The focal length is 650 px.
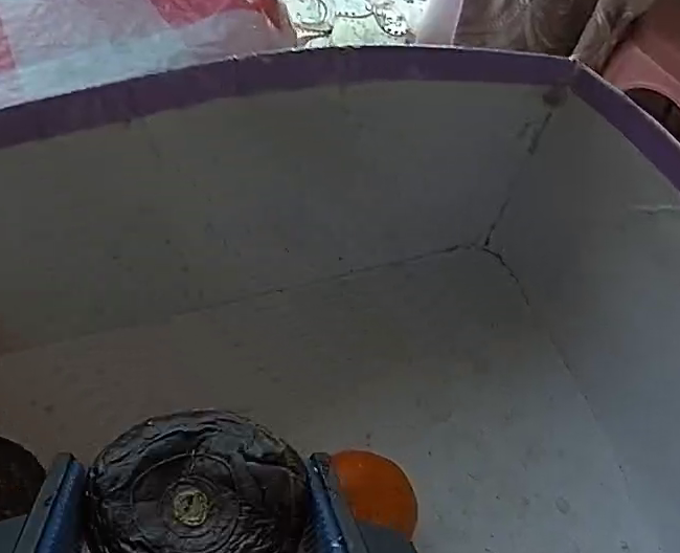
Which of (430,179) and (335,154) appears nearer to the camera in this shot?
(335,154)

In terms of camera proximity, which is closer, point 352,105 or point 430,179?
point 352,105

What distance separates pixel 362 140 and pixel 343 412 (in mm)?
105

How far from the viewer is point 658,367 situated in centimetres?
24.4

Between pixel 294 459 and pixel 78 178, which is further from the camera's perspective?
pixel 78 178

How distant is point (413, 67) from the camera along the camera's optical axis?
0.22 metres

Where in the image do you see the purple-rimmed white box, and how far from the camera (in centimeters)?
[608,354], 26.6 centimeters

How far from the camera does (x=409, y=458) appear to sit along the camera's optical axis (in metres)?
0.25

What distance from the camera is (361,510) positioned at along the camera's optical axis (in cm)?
19.0

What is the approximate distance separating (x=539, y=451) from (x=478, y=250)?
107mm

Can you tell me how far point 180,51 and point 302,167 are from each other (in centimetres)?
6.3

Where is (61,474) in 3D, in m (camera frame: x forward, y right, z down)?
(0.098, -0.047, 0.034)

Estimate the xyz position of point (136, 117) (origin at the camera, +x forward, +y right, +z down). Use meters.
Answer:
(0.190, -0.062, -0.050)

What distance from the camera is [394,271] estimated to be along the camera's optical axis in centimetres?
30.3

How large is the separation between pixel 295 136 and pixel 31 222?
0.10 m

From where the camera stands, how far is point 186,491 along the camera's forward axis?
4.01 inches

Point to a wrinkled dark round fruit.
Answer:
(197,511)

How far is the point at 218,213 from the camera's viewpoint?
236 millimetres

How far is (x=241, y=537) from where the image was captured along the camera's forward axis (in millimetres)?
97
